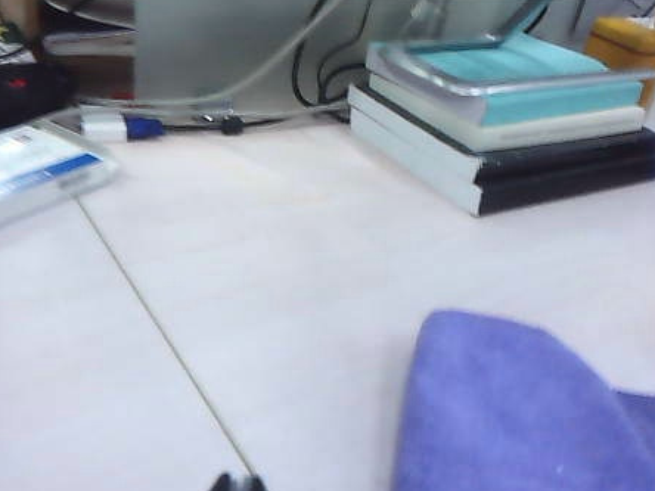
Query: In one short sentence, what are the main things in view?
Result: A pale tabletop holds a purple-blue cloth, a stack of book-like items in teal, cream and black, some cables, and a white and blue package.
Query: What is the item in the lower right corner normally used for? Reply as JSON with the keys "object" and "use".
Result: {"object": "cloth", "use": "wiping or drying surfaces"}
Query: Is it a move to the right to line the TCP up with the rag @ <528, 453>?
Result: Yes.
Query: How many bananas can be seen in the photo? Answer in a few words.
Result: None at all.
